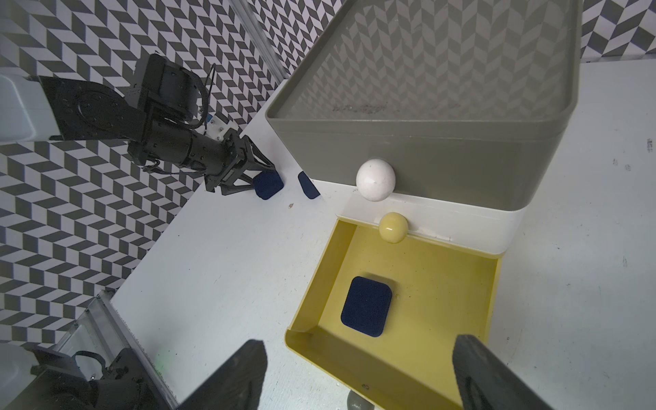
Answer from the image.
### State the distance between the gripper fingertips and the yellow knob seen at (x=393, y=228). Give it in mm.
132 mm

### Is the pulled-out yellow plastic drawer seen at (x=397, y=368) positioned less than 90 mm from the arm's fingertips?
no

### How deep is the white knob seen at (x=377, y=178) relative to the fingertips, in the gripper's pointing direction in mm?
89 mm

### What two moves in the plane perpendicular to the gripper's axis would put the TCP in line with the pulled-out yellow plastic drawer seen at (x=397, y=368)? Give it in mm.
57 mm right and 166 mm down

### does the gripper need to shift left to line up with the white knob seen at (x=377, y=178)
no

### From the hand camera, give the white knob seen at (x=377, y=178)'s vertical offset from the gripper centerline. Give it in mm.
38 mm up

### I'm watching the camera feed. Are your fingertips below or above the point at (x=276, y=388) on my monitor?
above

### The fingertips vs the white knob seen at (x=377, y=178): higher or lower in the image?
lower

